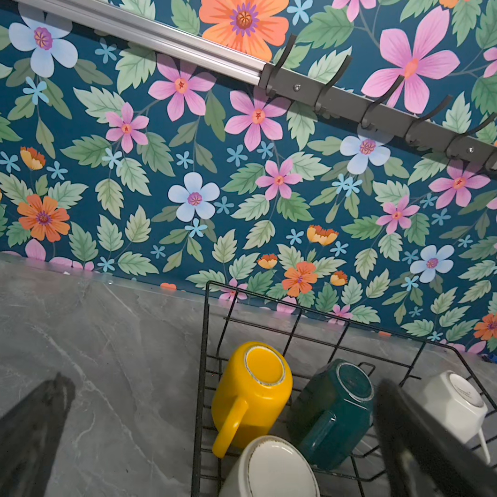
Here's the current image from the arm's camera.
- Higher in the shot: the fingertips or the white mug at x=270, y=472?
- In the shot, the fingertips appear higher than the white mug at x=270, y=472.
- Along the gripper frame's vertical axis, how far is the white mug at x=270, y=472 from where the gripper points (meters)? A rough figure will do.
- For the arm to point straight at the white mug at x=270, y=472, its up/down shift in the gripper's own frame is 0.25 m down.
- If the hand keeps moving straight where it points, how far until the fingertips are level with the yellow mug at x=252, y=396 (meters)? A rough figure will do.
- 0.17 m in the pointing direction.
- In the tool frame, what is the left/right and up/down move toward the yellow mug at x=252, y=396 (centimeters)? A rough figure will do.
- The gripper should go 4 cm right and 23 cm down.
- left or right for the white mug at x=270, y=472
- Right!
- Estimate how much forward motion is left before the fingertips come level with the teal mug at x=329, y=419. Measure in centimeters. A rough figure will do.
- 16 cm or so.
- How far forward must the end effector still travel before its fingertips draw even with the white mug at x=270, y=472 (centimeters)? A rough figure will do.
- The white mug at x=270, y=472 is 11 cm ahead.
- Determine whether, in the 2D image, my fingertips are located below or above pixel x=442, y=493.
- The fingertips appear above pixel x=442, y=493 in the 2D image.
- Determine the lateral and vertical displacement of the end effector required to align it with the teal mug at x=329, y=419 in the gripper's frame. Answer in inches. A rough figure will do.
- To line the gripper up with the teal mug at x=329, y=419 in its own frame, it should move 5 in right and 10 in down.
